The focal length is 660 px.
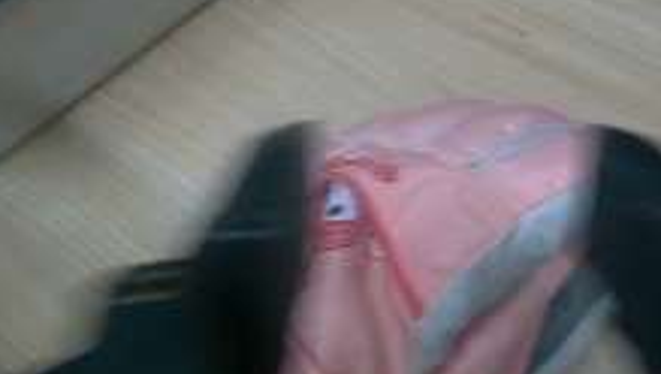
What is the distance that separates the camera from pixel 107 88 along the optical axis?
13.34 inches

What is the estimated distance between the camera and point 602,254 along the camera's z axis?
0.289 feet

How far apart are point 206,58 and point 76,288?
0.134m

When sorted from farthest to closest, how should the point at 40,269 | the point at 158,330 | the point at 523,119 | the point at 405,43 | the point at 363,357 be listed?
1. the point at 405,43
2. the point at 40,269
3. the point at 523,119
4. the point at 363,357
5. the point at 158,330

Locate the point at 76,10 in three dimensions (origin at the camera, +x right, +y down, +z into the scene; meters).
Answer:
(-0.113, -0.080, 0.299)

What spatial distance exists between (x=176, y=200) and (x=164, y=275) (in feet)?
0.750

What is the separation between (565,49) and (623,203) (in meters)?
0.277

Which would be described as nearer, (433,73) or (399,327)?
(399,327)

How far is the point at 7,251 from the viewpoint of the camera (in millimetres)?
288

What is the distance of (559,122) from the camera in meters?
0.201

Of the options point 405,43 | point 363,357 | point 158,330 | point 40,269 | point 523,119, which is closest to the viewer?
point 158,330

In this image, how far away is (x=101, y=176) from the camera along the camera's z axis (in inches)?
12.08

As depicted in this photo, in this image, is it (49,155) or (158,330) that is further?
(49,155)

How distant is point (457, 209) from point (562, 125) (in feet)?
0.174

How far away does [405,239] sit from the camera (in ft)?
0.559

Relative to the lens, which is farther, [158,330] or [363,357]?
[363,357]

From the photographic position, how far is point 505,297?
0.563ft

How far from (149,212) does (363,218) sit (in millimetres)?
145

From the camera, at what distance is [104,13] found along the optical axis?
313mm

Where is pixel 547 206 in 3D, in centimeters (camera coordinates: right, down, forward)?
(5.9, 0.5, 17.4)

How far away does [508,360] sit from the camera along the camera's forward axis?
0.171 metres

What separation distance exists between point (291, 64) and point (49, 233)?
138 mm

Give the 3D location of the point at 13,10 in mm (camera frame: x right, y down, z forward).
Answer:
(-128, -72, 274)
